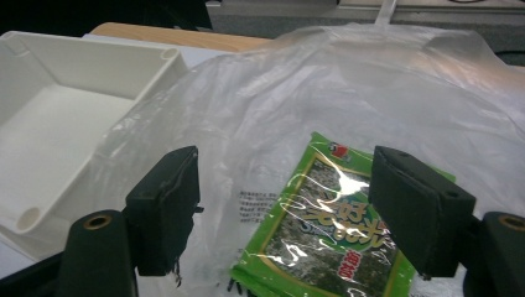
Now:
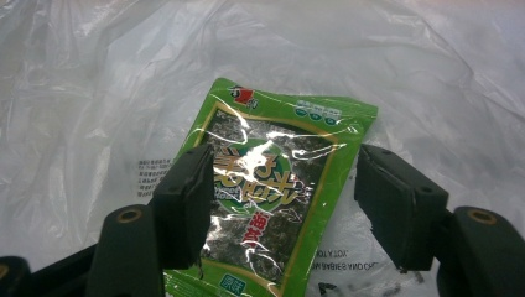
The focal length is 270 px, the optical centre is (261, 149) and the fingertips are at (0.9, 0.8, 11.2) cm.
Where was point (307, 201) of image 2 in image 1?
[394, 247]
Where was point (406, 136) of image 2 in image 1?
[481, 204]
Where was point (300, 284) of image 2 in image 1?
out of view
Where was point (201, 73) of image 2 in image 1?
[293, 124]
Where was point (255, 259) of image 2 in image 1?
[350, 290]
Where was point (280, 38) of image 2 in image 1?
[364, 105]
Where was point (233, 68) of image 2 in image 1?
[320, 123]
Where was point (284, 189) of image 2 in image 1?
[373, 234]
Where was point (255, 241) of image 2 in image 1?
[350, 275]
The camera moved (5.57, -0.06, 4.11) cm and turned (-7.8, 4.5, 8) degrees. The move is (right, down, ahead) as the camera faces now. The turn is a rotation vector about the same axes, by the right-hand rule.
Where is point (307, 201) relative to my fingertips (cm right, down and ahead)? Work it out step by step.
Same point in image 1: (394, 247)
Lens distortion: small
Corrected for the turn = (394, 247) rotated by (7.8, -4.5, -8) degrees = (374, 188)
Parallax in x = 374 - 307 = 67 px
Pixels from centre = 374 - 261 = 113 px
Depth = (focal length * move right - pixels from centre * move ahead) / parallax = (270 * 5.57 - 113 * 4.11) / 67 = (1503.9 - 464.43) / 67 = 1039.47 / 67 = 15.5 cm
Right of the camera = (x - centre x) * depth / focal length = (307 - 261) * 15.5 / 270 = 2.6 cm
Down from the camera = (y - centre y) * depth / focal length = (201 - 149) * 15.5 / 270 = 3.0 cm
From the fingertips = (right, down, depth) - fingertips = (2.6, 3.0, 15.5) - (0.9, 0.8, 11.2) = (1.7, 2.2, 4.3) cm
Would closing now pinch that exact spot? no
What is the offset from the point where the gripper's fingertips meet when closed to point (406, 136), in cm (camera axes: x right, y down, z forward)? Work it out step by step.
Same point in image 1: (481, 204)
Lens distortion: small
Corrected for the turn = (481, 204) rotated by (7.8, -4.5, -8) degrees = (448, 137)
Parallax in x = 448 - 406 = 42 px
Pixels from centre = 448 - 261 = 187 px
Depth = (focal length * move right - pixels from centre * move ahead) / parallax = (270 * 5.57 - 187 * 4.11) / 42 = (1503.9 - 768.57) / 42 = 735.33 / 42 = 17.5 cm
Right of the camera ≈ 9.6 cm
Down from the camera ≈ -0.8 cm
From the fingertips = (right, down, depth) - fingertips = (9.6, -0.8, 17.5) - (0.9, 0.8, 11.2) = (8.7, -1.6, 6.3) cm
Would closing now pinch that exact spot? no
